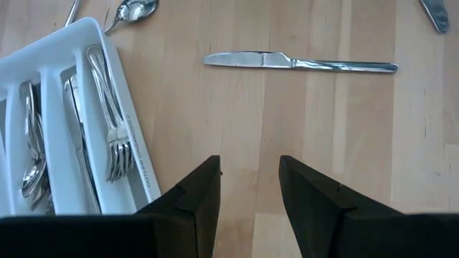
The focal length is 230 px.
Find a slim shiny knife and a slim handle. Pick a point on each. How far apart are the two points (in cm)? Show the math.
Slim shiny knife: at (254, 59), depth ≈ 29.3 cm
Slim handle: at (313, 64), depth ≈ 27.8 cm
Offset across the image ≈ 7.0 cm
Depth offset = 29.3 − 27.8 = 1.5 cm
Total distance = √(offset across the image² + depth offset²) = √(7.0² + 1.5²) = 7.2 cm
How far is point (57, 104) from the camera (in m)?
0.326
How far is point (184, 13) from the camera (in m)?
0.321
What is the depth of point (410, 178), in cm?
24.7
